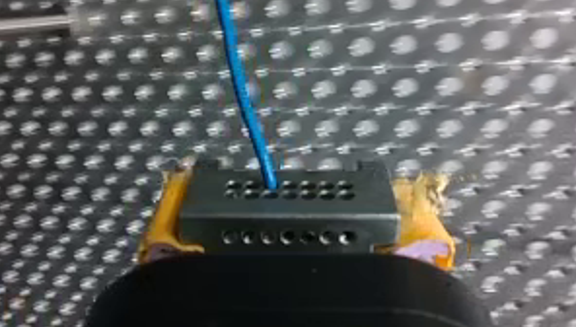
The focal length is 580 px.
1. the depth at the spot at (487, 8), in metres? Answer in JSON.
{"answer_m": 0.259}
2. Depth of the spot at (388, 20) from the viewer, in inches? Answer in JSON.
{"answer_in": 10.7}
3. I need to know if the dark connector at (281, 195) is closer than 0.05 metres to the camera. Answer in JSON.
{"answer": false}
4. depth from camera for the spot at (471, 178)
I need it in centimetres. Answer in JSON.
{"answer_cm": 28.3}
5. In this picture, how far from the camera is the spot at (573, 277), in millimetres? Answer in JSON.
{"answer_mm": 284}
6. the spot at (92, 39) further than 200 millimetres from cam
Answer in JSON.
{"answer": true}
